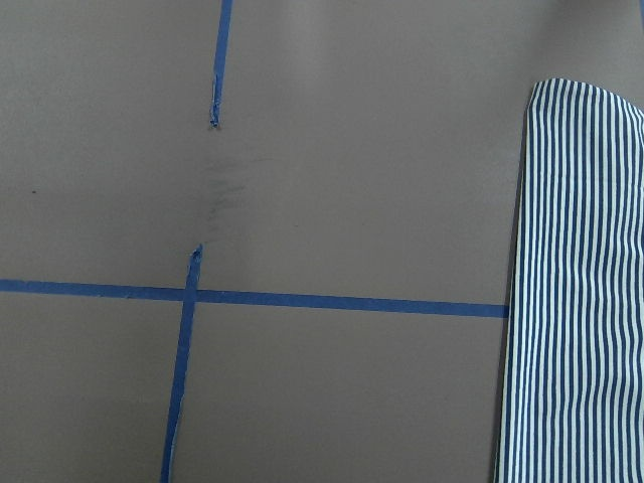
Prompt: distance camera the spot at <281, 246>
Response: about 38.3 centimetres

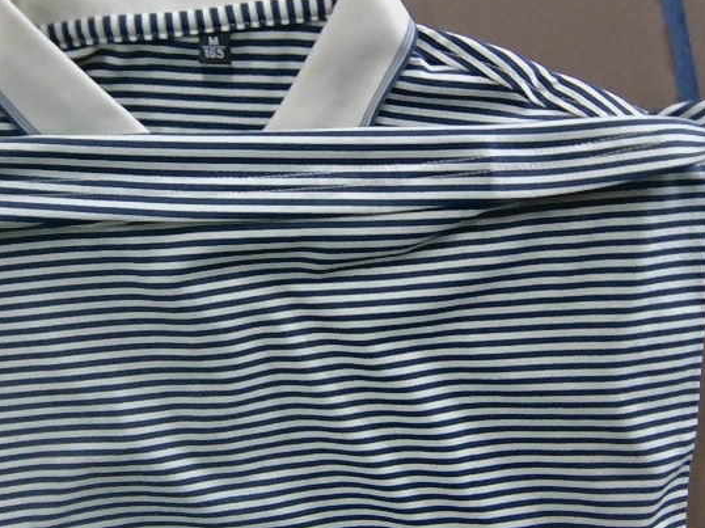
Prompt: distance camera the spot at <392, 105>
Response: about 28.3 centimetres

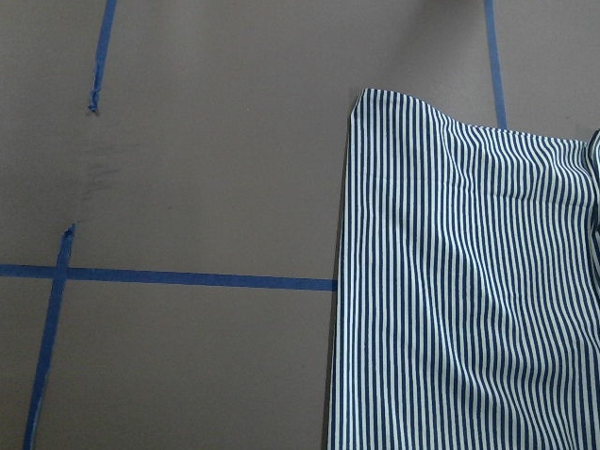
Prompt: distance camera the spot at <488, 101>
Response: about 45.1 centimetres

